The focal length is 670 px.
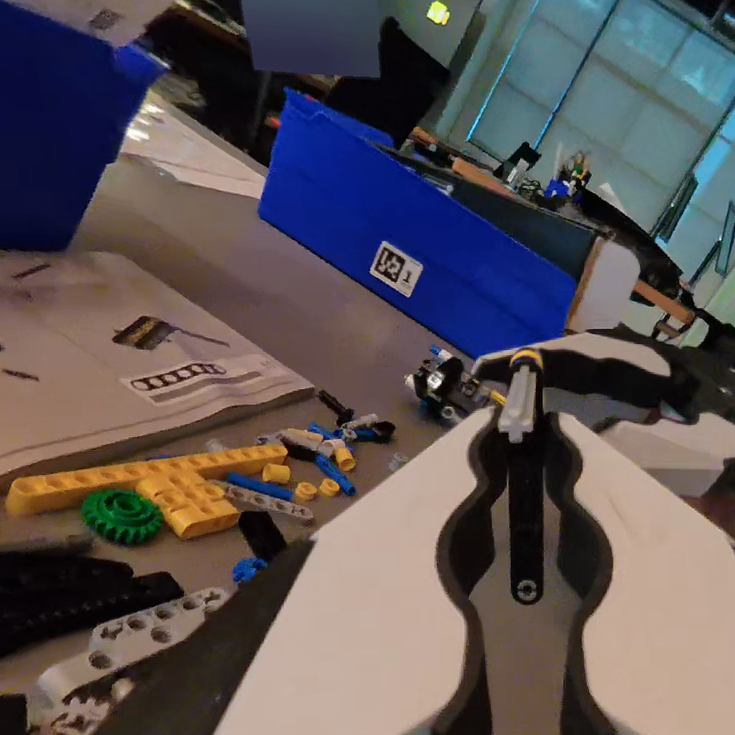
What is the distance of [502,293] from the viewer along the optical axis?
55.2 cm

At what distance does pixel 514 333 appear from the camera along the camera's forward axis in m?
0.555

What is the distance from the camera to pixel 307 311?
49.0 cm

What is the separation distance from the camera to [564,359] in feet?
0.758

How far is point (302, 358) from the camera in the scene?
1.348ft

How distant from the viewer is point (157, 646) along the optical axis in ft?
0.591

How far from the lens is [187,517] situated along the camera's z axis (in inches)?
9.14

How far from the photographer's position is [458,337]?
0.583m

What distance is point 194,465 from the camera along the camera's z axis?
26.1cm
